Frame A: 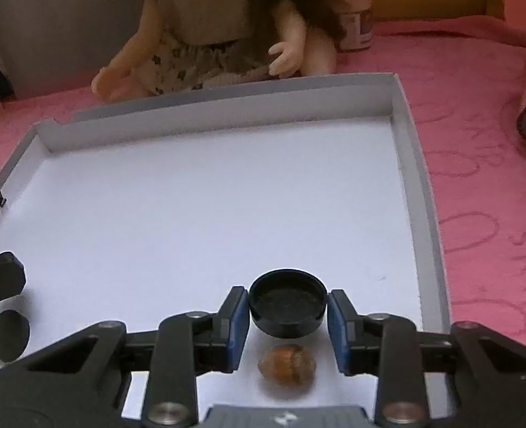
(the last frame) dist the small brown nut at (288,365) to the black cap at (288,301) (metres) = 0.03
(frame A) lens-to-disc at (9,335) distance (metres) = 0.20
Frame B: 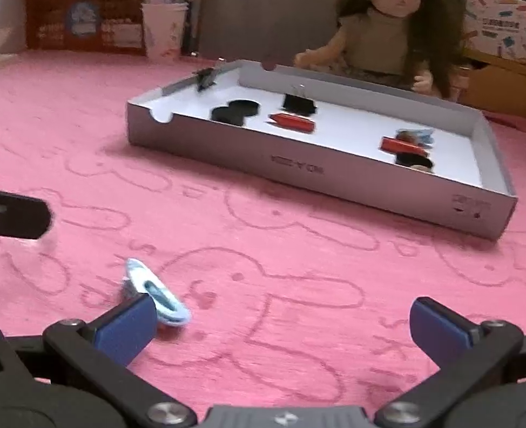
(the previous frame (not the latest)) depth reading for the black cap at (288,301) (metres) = 0.17
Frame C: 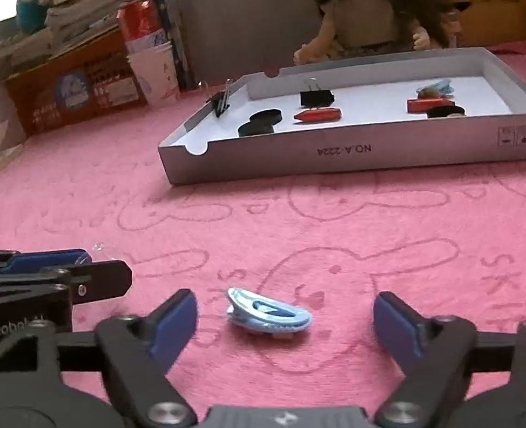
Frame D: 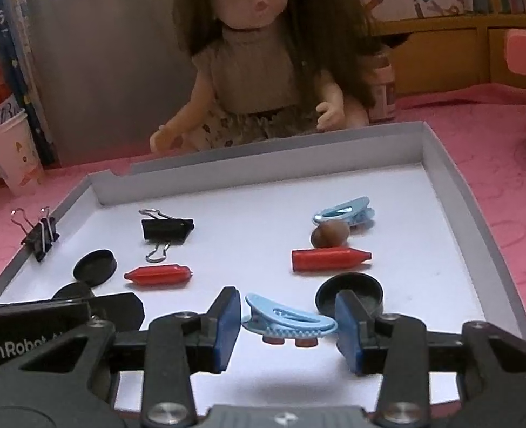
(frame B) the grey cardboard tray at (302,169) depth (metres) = 0.27
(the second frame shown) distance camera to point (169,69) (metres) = 0.56
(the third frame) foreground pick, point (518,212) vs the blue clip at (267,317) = blue clip at (267,317)
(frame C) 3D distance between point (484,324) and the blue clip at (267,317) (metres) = 0.09
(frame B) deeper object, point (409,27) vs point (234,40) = point (234,40)
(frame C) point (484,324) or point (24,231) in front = point (484,324)
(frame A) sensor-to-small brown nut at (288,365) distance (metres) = 0.16
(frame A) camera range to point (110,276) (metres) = 0.23
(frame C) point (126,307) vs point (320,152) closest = point (126,307)
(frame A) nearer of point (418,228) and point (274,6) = point (418,228)
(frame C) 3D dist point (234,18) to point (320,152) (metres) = 0.43
